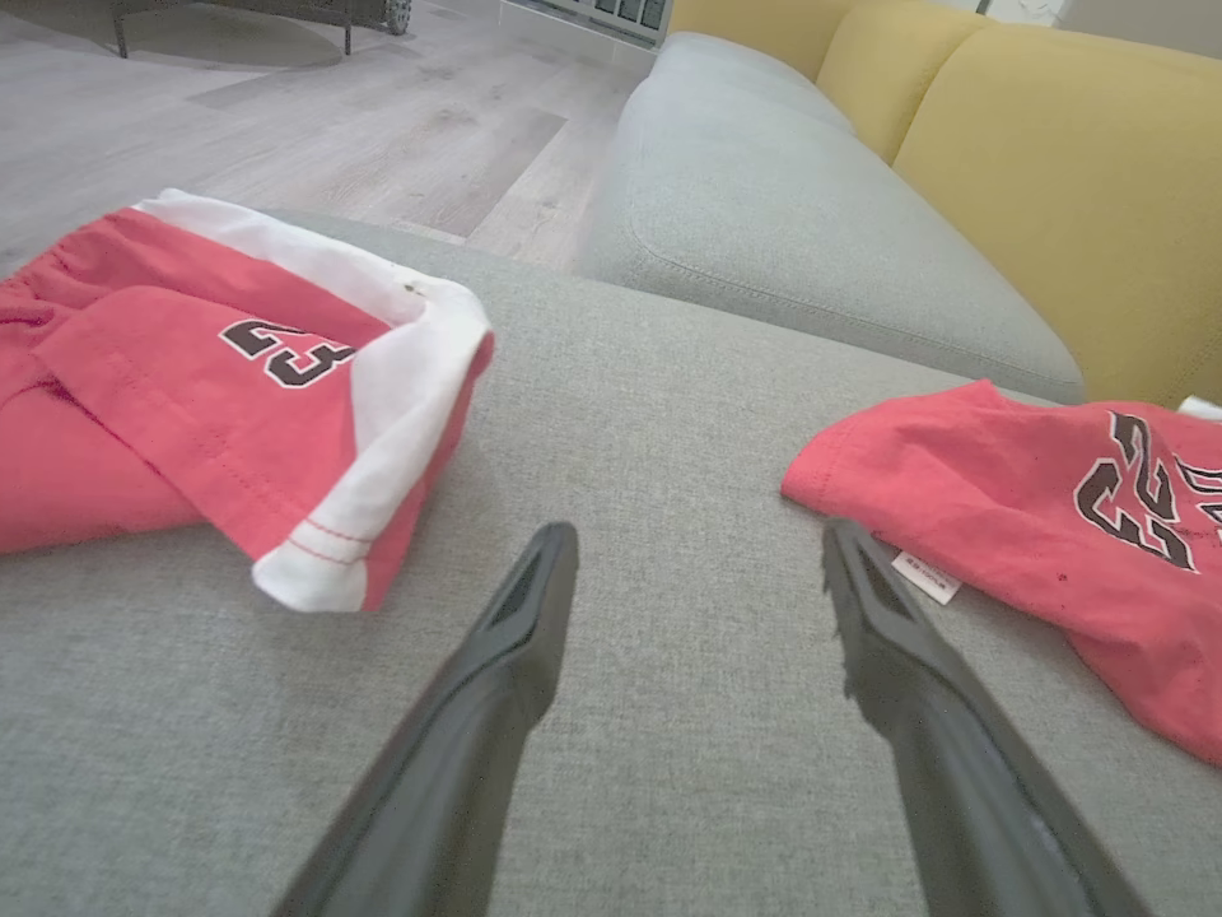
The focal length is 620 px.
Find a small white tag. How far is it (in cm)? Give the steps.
Location: (941, 590)
Edge pixels: (899, 555), (953, 594)
Apparent size = sqrt((953 - 899)^2 + (594 - 555)^2) = 67 px
Real size ≈ 2.5 cm
Depth = focal length * real size / apparent size = 620 * 2.5 / 67 = 23.1 cm
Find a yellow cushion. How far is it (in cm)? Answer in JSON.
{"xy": [895, 42], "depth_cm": 171.9}
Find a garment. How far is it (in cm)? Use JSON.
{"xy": [211, 371], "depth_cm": 18.5}
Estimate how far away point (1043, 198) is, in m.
0.924
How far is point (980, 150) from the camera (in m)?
1.136
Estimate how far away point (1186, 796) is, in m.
0.212
